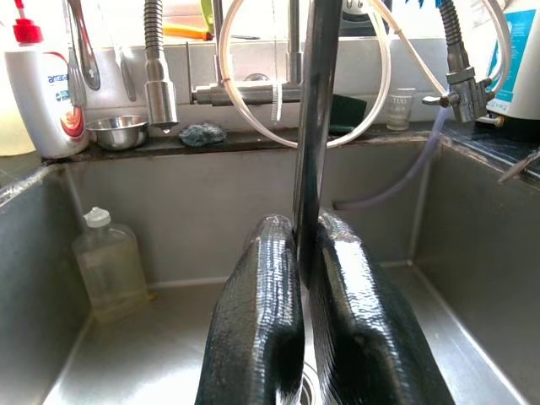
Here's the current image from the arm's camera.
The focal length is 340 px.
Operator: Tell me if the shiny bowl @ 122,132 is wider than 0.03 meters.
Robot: Yep.
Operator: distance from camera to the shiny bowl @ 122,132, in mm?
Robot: About 452 millimeters from the camera.
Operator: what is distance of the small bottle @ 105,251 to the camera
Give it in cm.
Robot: Somewhere near 45 centimeters.
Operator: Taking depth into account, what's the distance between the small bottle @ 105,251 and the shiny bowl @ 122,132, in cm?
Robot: My estimate is 16 centimeters.
